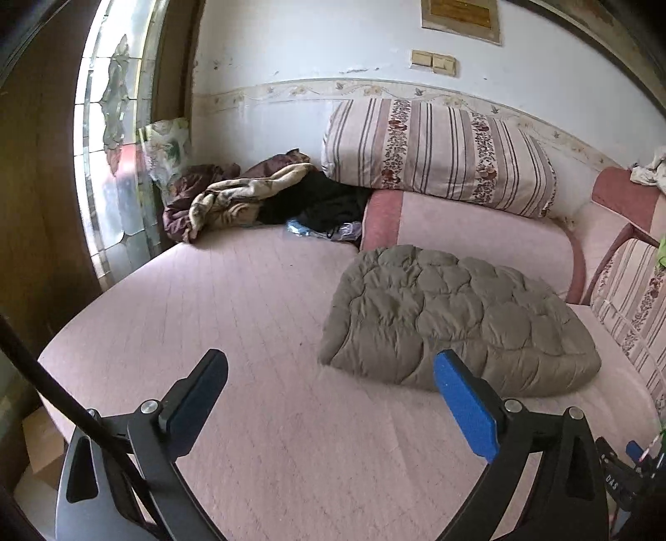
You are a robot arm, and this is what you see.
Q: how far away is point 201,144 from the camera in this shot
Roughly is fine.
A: 40 inches.
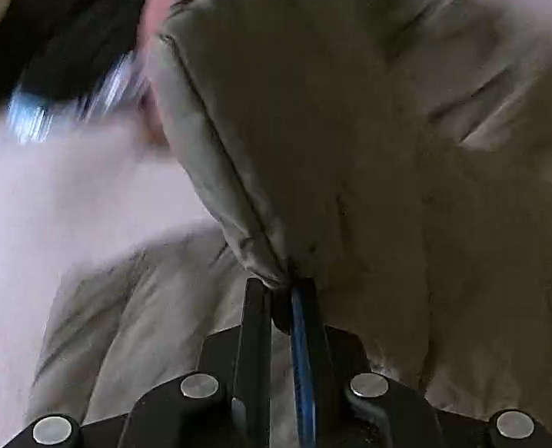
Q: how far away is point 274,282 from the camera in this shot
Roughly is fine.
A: 5 inches.
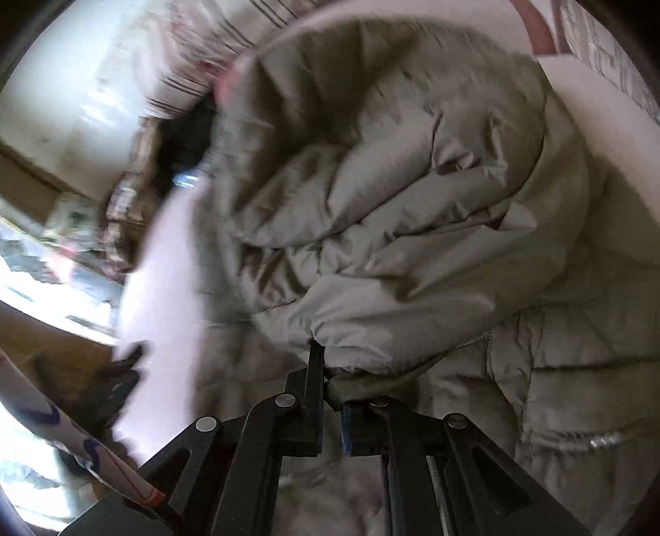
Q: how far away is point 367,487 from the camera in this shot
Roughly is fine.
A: 5 inches.
